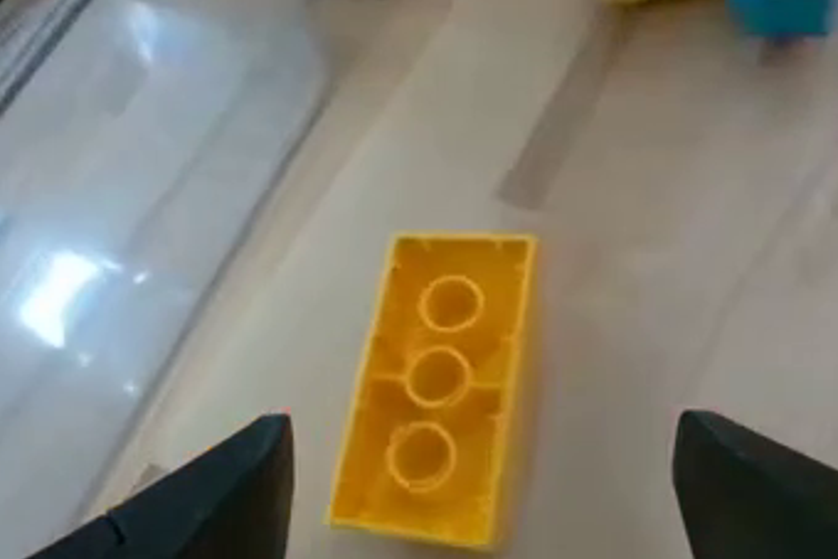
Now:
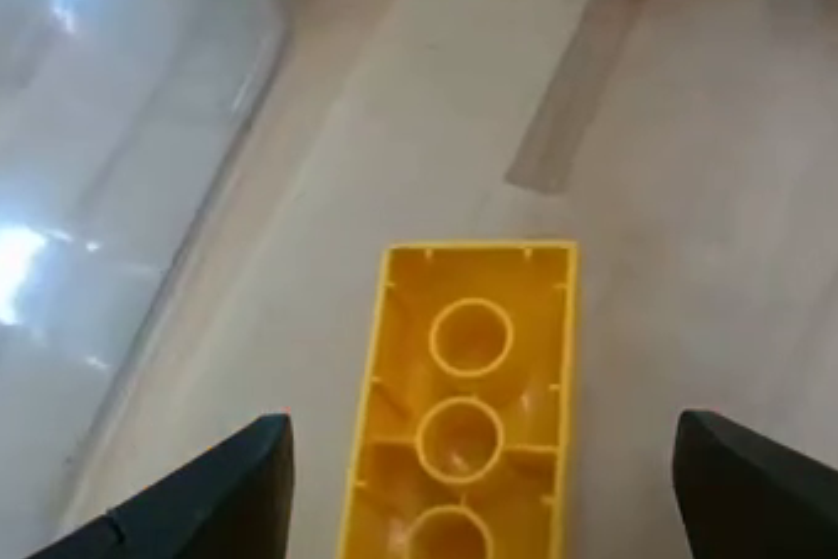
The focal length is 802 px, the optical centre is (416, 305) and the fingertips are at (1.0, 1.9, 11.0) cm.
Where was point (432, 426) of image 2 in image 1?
[417, 367]
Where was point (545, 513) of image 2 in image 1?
[491, 427]
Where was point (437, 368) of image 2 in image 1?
[424, 325]
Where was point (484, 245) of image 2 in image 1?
[466, 237]
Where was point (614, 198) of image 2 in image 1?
[581, 213]
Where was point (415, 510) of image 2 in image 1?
[399, 425]
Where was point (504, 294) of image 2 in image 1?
[477, 273]
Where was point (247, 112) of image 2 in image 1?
[295, 141]
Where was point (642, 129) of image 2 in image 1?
[605, 161]
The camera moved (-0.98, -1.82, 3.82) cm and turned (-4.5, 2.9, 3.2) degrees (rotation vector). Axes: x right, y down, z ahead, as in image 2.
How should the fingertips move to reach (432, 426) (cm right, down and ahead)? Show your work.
Same point in image 1: (417, 367)
Lens distortion: small
With the camera's turn undone = (417, 367) rotated by (4.5, -2.9, -3.2) degrees = (378, 305)
Parallax in y = 305 - 426 = -121 px
Pixels from centre = 305 - 305 = 0 px
Depth = (focal length · move down - pixels from centre · move ahead) / parallax = (802 · (-1.82) - 0 · 3.82) / (-121) = (-1459.64 - 0) / (-121) = -1459.64 / (-121) = 12.1 cm
Right of the camera = (x - centre x) · depth / focal length = (432 - 416) · 12.1 / 802 = 0.2 cm
Down from the camera = (y - centre y) · depth / focal length = (426 - 305) · 12.1 / 802 = 1.8 cm
From the fingertips = (right, down, depth) - fingertips = (0.2, 1.8, 12.1) - (1.0, 1.9, 11.0) = (-0.8, -0.1, 1.1) cm
Between the fingers? maybe
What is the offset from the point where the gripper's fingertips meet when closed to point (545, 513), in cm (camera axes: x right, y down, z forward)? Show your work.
Same point in image 1: (491, 427)
Lens distortion: small
With the camera's turn undone = (491, 427) rotated by (4.5, -2.9, -3.2) degrees = (455, 360)
Parallax in y = 360 - 513 = -153 px
Pixels from centre = 360 - 305 = 55 px
Depth = (focal length · move down - pixels from centre · move ahead) / parallax = (802 · (-1.82) - 55 · 3.82) / (-153) = (-1459.64 - 210.1) / (-153) = -1669.74 / (-153) = 10.9 cm
Right of the camera = (x - centre x) · depth / focal length = (545 - 416) · 10.9 / 802 = 1.8 cm
Down from the camera = (y - centre y) · depth / focal length = (513 - 305) · 10.9 / 802 = 2.8 cm
From the fingertips = (right, down, depth) - fingertips = (1.8, 2.8, 10.9) - (1.0, 1.9, 11.0) = (0.8, 0.9, -0.1) cm
Between the fingers? yes
